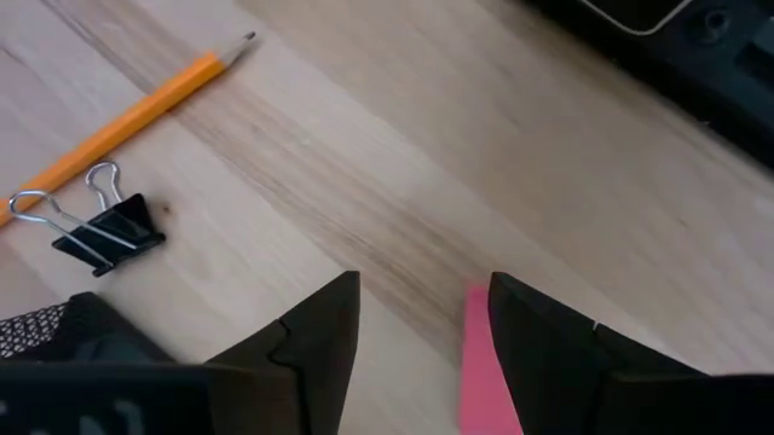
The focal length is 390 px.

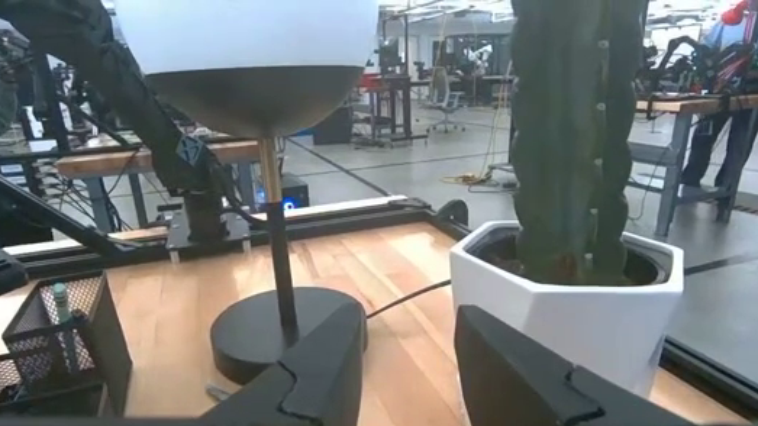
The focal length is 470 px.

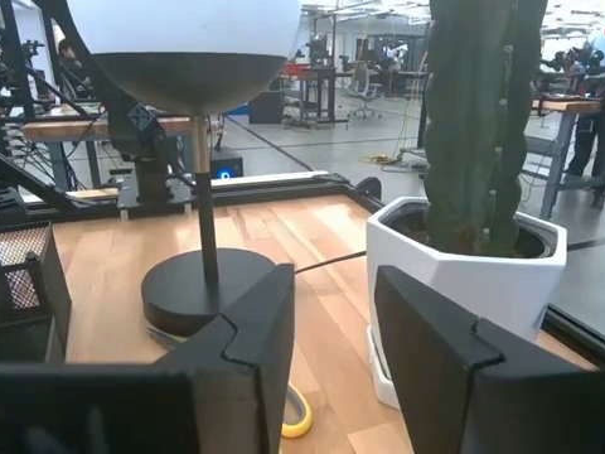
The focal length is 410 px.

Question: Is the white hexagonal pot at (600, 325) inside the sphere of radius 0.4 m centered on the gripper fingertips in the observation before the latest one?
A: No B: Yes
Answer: B

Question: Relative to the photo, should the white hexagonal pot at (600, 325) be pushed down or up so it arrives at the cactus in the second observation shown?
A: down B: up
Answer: B

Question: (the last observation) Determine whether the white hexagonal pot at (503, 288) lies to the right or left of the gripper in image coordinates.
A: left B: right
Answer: B

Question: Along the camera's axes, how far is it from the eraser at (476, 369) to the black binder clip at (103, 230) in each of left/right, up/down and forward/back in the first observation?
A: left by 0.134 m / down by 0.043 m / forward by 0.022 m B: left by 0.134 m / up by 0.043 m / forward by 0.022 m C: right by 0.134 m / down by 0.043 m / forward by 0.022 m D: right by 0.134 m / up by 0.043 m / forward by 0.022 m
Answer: B

